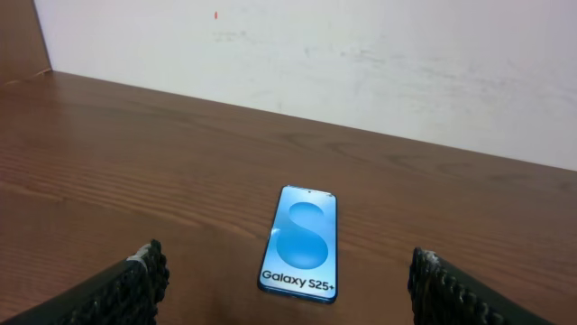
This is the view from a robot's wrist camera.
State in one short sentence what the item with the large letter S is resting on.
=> It is resting on the brown wooden surface.
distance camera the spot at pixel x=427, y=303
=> ~8.9 cm.
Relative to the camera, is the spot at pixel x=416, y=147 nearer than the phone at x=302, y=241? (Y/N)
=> N.
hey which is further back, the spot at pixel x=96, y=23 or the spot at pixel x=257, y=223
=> The spot at pixel x=96, y=23.
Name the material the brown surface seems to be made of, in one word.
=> Wood
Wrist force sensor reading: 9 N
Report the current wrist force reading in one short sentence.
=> The wrist force sensor reads 9 N.
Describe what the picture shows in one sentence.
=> A blue phone or phone box labelled Galaxy S25+ lies on a brown wooden surface in front of a white wall, with two dark gripper fingers at the bottom edge.
